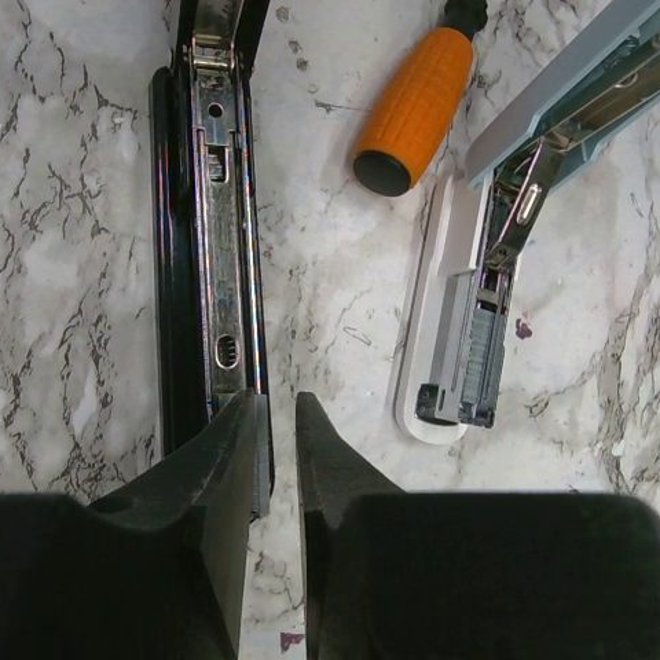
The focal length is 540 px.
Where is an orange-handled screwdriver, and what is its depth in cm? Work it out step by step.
Position in the image: (407, 127)
Edge pixels: (394, 76), (455, 111)
Apparent span = sqrt((455 - 394)**2 + (111 - 76)**2) = 70 px
Actual span ~ 2.5 cm
Depth = focal length * actual span / apparent span = 540 * 2.5 / 70 = 19.3 cm
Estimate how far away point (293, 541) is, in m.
0.193
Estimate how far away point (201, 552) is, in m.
0.079
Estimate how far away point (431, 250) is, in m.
0.204
